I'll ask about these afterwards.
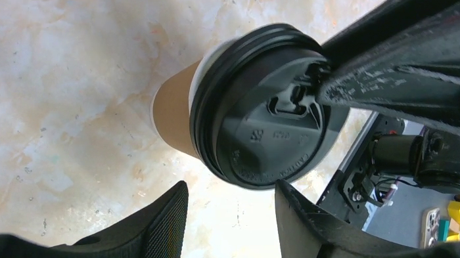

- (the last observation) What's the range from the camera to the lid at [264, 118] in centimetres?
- Roughly 13.3 centimetres
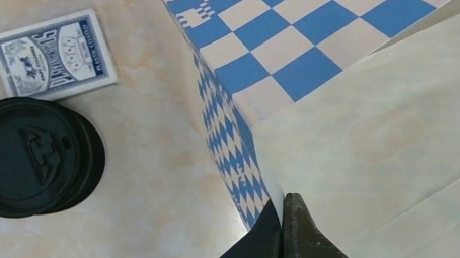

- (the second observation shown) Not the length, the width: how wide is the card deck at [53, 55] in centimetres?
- Roughly 9.2 centimetres
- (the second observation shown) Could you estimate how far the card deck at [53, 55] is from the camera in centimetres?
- Roughly 37.0 centimetres
